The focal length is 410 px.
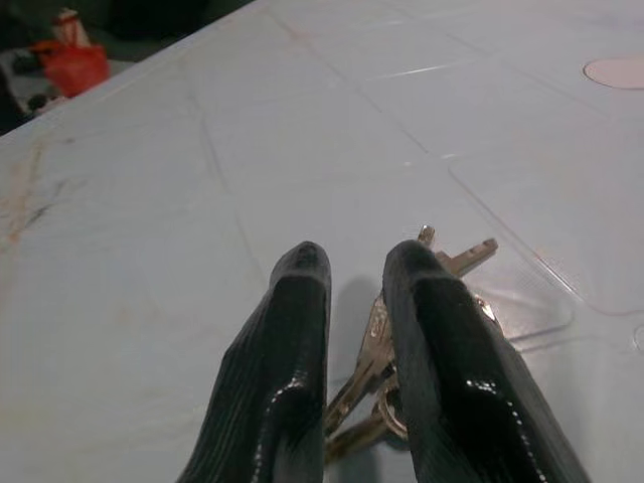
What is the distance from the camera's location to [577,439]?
0.367 ft

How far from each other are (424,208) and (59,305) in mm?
164

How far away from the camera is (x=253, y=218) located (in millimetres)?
196

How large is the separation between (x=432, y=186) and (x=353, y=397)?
114mm

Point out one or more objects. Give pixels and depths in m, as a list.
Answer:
- keys [457,263]: 0.159 m

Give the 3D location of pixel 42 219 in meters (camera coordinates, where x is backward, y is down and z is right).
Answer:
(-0.217, -0.011, -0.151)

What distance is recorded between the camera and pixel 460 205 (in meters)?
0.19

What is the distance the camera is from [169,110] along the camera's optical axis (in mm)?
294

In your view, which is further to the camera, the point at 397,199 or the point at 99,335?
the point at 397,199

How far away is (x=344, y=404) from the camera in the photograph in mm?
120

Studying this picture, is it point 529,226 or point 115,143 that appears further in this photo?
point 115,143

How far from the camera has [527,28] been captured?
32.9 centimetres

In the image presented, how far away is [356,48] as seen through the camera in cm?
34.0

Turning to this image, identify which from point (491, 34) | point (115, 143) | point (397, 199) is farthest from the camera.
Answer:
point (491, 34)

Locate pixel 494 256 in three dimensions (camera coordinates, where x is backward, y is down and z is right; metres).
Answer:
(-0.161, 0.006, 0.067)

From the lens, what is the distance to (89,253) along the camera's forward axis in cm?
19.3

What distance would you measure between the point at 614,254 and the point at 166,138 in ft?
0.82

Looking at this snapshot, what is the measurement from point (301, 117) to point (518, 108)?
0.436 ft
